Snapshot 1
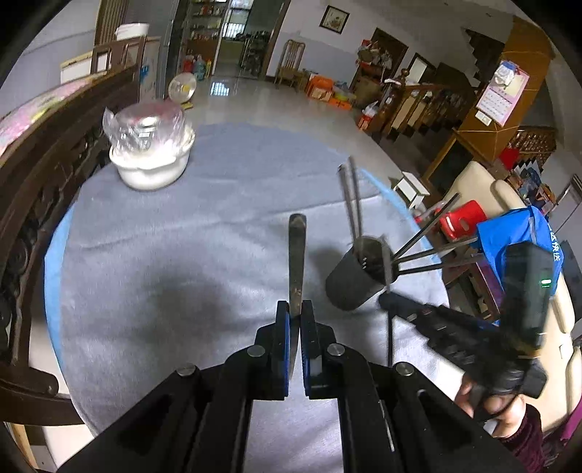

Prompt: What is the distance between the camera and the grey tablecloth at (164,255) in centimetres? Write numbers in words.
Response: Thirty-one centimetres.

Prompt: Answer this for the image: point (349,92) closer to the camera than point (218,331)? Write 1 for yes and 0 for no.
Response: 0

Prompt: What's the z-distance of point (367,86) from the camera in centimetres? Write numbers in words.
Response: Three hundred fifty-six centimetres.

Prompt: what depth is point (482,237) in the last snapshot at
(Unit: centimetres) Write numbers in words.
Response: One hundred two centimetres.

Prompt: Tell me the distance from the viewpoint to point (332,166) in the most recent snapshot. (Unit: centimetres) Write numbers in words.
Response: Sixty-two centimetres.

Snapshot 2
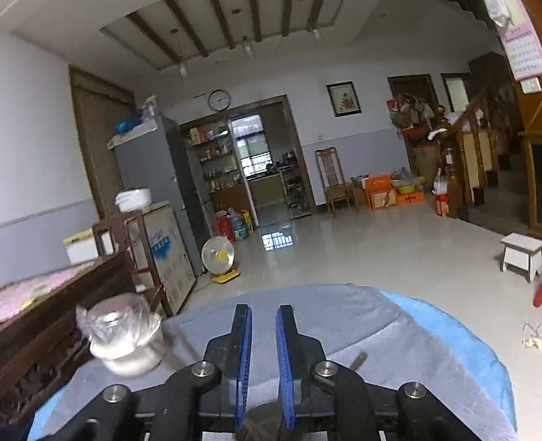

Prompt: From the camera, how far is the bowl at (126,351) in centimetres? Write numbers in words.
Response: Forty-eight centimetres.

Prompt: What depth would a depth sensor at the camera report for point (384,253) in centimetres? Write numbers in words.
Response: Two hundred forty-six centimetres.

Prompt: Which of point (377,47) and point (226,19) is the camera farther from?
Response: Point (377,47).

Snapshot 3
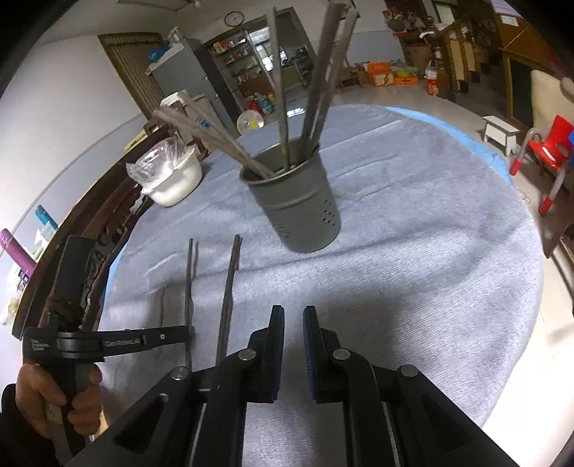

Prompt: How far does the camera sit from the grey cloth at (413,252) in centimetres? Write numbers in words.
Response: Nineteen centimetres.

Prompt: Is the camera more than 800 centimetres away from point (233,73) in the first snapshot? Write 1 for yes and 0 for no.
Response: 0

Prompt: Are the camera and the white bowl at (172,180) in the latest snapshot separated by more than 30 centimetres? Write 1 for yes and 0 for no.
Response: 1

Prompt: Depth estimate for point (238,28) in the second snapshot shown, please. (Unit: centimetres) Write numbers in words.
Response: Three hundred ten centimetres.

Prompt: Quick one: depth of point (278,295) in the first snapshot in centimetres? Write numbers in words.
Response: Thirty-four centimetres.

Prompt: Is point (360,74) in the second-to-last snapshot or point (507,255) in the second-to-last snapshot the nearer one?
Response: Point (507,255) in the second-to-last snapshot.

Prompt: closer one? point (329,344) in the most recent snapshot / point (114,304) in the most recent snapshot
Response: Point (329,344) in the most recent snapshot.

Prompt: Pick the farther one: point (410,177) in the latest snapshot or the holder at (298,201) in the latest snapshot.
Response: Point (410,177) in the latest snapshot.

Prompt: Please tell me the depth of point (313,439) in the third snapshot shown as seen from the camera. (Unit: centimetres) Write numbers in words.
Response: Twelve centimetres.

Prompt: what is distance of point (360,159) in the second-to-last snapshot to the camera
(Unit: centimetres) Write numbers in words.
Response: Four hundred sixty-four centimetres.

